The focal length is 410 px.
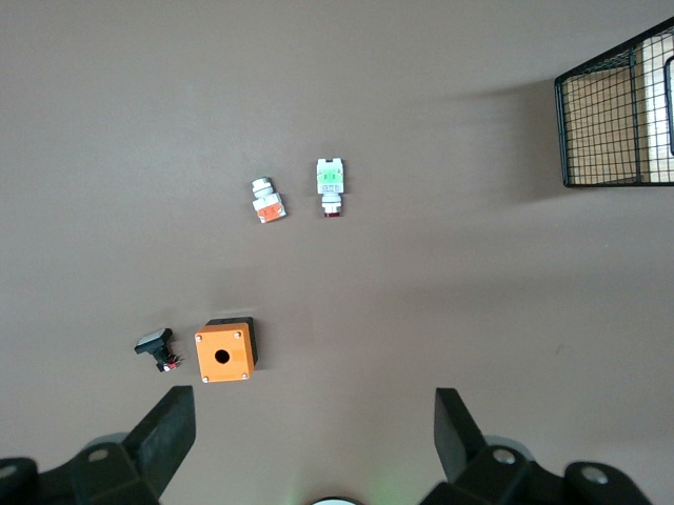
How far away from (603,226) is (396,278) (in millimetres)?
323

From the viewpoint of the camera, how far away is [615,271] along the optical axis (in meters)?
0.625

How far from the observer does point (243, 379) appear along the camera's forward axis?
0.661 meters

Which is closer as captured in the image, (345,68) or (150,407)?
(345,68)

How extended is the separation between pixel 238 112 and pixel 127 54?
0.177 metres

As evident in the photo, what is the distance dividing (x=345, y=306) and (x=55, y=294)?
46.0 centimetres

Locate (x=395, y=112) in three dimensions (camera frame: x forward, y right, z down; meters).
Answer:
(0.591, 0.080, -0.211)

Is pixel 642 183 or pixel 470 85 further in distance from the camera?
pixel 470 85

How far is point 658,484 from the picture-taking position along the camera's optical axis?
0.682 meters

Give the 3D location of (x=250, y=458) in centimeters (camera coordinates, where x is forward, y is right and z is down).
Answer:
(68.3, -15.2, 33.9)

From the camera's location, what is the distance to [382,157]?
0.602 m

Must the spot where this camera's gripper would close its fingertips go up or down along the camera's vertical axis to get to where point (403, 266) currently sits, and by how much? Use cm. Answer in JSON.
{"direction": "up", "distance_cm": 4.7}

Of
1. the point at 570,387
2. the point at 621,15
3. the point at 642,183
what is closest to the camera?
the point at 642,183

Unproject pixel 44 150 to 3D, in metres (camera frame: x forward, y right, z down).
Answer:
(0.604, -0.442, -0.159)

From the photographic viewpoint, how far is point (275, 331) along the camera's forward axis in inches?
25.48

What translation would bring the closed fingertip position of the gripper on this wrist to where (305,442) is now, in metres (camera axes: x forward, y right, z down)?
(0.513, -0.047, 0.247)

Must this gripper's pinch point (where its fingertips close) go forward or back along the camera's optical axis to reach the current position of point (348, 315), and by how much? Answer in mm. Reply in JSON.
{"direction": "forward", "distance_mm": 477}

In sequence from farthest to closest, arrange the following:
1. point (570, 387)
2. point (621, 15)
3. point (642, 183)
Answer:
point (570, 387)
point (621, 15)
point (642, 183)

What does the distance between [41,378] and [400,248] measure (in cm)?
62.1

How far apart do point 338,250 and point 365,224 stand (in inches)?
2.27

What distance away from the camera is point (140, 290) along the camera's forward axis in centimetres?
63.8

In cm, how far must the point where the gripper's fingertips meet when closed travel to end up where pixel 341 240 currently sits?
46.7

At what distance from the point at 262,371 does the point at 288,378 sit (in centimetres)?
4.2

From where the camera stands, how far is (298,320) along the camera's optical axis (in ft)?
2.111

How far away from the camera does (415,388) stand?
25.96 inches

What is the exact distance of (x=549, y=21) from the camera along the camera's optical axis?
1.865 ft

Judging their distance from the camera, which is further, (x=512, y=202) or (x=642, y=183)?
(x=512, y=202)
